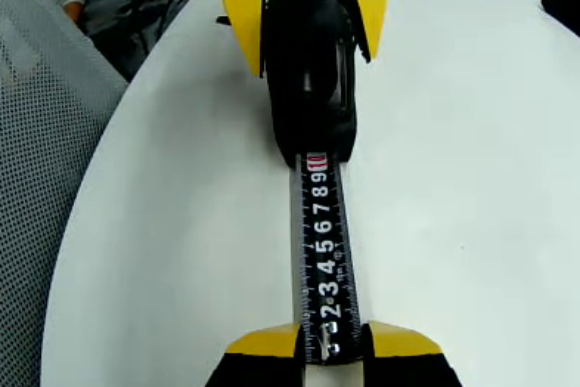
Looking at the black tape measure, how wide is it? (Unit: cm) A rough figure will do.
Answer:
2 centimeters.
Where along the depth axis is the black tape measure, counting from the camera? (Unit: cm) A rough figure will do.
Answer:
12 centimeters.
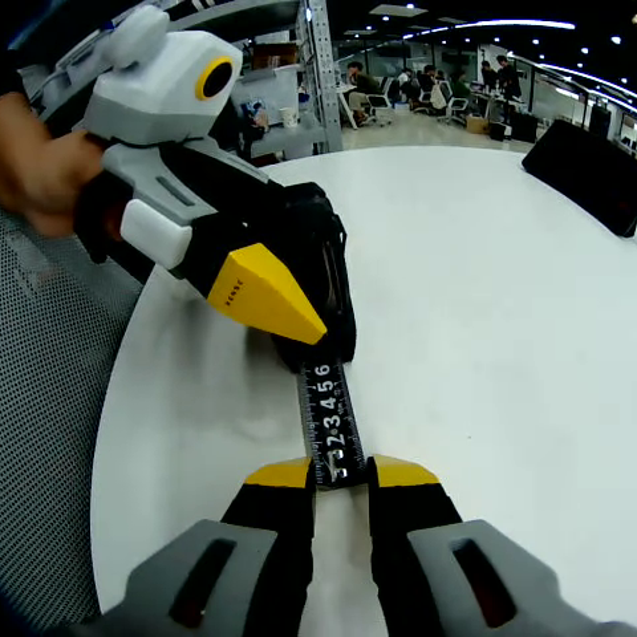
Where along the depth axis is the black tape measure, counting from the camera? (Unit: cm) A rough figure will do.
Answer:
14 centimeters.
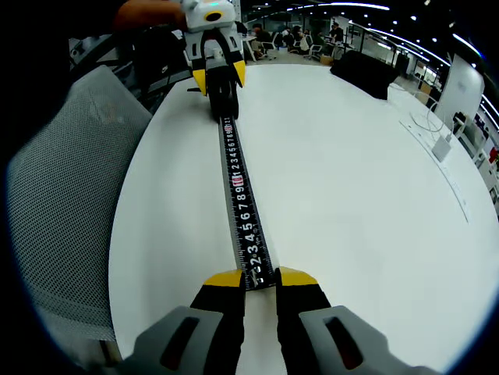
Where along the depth axis is the black tape measure, counting from the camera? (Unit: cm) A rough figure will do.
Answer:
13 centimeters.
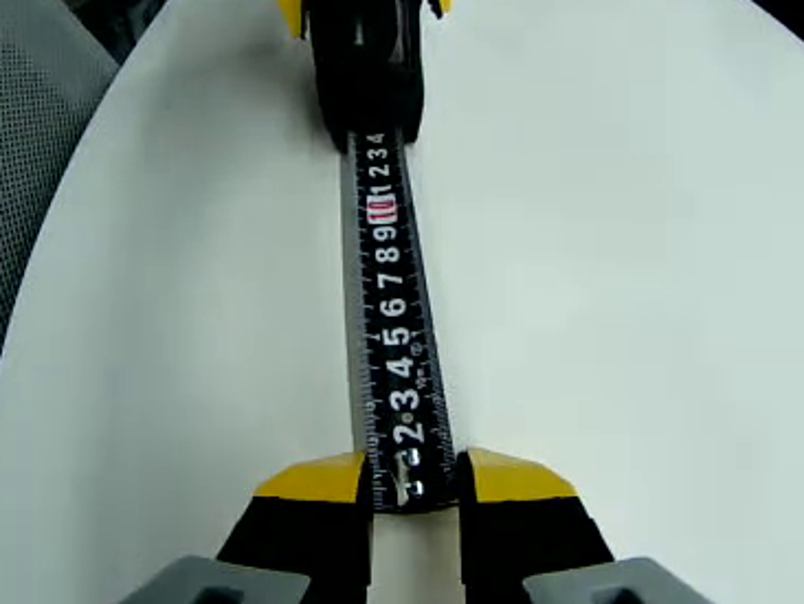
Where along the depth axis is the tape measure, counting from the camera? (Unit: cm) A rough figure will do.
Answer:
14 centimeters.
